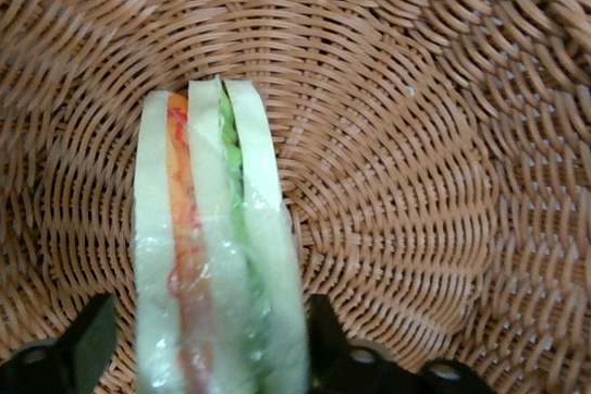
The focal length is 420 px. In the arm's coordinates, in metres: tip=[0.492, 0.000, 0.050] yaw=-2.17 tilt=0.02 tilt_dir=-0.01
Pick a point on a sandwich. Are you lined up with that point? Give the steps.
Sandwich: pixel (216, 267)
Where the gripper would land: (214, 308)
Error right in the picture ≈ 0.003 m
Error up in the picture ≈ 0.029 m
Picture right, in the arm's axes = (cos(yaw), sin(yaw)) = (cos(-2.17), sin(-2.17)) = (-0.564, -0.826)
Picture up, in the arm's axes = (-sin(yaw), cos(yaw)) = (0.826, -0.564)
Move = error right × picture right + error up × picture up = 0.003 × (-0.564, -0.826) + 0.029 × (0.826, -0.564) = (0.022, -0.019) m
New position = tip + move = (0.492, 0.000) + (0.022, -0.019) = (0.514, -0.019) m
Length of the move = √(0.022² + (-0.019)²) = 0.029 m
Lined up (within 0.02 m)? 0.029 ≥ 0.02, so no
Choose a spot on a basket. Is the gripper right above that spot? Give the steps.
Basket: pixel (417, 124)
Where the gripper would land: (214, 308)
Error right in the picture ≈ 0.089 m
Error up in the picture ≈ 0.069 m
Picture right, in the arm's axes = (cos(yaw), sin(yaw)) = (cos(-2.17), sin(-2.17)) = (-0.564, -0.826)
Picture up, in the arm's axes = (-sin(yaw), cos(yaw)) = (0.826, -0.564)
Move = error right × picture right + error up × picture up = 0.089 × (-0.564, -0.826) + 0.069 × (0.826, -0.564) = (0.007, -0.112) m
New position = tip + move = (0.492, 0.000) + (0.007, -0.112) = (0.499, -0.112) m
Length of the move = √(0.007² + (-0.112)²) = 0.112 m
Lined up (within 0.02 m)? 0.112 ≥ 0.02, so no
